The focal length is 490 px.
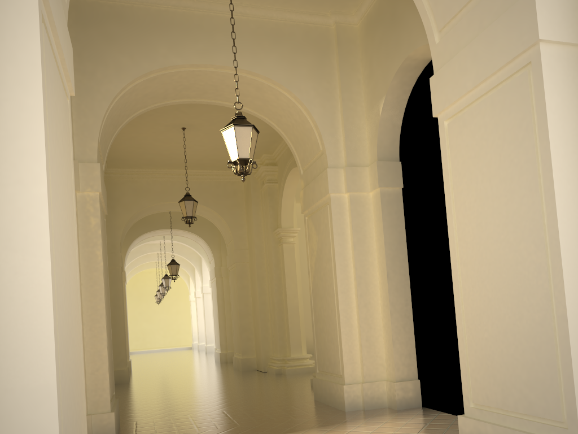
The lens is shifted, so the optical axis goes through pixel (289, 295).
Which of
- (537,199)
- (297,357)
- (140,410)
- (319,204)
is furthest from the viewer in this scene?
(297,357)

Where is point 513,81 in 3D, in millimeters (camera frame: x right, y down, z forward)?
(1905, -1822, 4198)

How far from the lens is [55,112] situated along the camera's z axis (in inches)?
129

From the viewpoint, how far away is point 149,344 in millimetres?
40927

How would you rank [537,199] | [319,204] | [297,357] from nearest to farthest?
[537,199], [319,204], [297,357]

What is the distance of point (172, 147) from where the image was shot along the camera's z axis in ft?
45.3

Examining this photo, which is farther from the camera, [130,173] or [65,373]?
[130,173]

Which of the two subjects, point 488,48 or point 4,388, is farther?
point 488,48

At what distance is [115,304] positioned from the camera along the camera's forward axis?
1515cm

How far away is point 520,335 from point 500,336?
25 centimetres

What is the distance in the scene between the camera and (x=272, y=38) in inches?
319

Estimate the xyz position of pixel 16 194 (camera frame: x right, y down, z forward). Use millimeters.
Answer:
(-1517, -562, 2748)

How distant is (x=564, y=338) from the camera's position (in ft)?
12.6

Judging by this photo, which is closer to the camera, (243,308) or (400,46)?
(400,46)

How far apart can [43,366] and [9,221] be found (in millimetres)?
823

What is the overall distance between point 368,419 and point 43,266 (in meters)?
5.55

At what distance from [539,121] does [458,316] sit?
6.53 ft

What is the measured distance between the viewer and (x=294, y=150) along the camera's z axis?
9467mm

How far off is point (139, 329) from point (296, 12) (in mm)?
35721

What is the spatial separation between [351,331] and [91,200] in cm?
445

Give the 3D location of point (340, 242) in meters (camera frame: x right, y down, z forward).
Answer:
(0.86, -0.89, 8.20)

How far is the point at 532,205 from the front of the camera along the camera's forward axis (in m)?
4.07

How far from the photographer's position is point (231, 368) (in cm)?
1748
